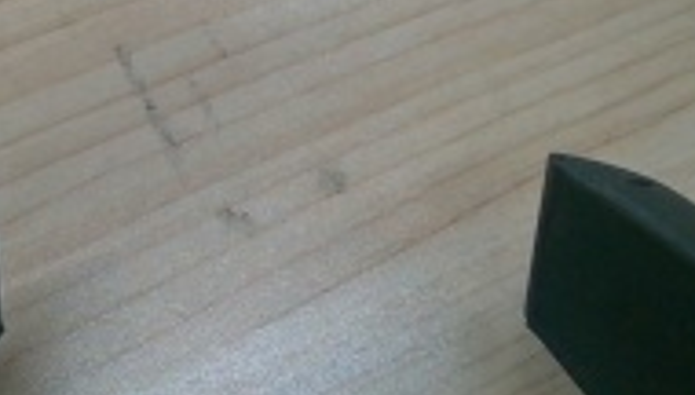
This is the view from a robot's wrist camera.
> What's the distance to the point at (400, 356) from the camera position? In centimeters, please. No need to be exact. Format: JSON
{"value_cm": 12}
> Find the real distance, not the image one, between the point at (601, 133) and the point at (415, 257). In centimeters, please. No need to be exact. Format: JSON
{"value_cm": 4}
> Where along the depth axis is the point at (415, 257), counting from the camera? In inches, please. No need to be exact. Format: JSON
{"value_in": 5}
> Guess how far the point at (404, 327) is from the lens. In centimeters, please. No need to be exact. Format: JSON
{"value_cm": 12}
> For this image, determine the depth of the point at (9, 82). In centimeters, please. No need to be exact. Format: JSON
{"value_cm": 13}
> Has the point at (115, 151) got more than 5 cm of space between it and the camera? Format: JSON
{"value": true}
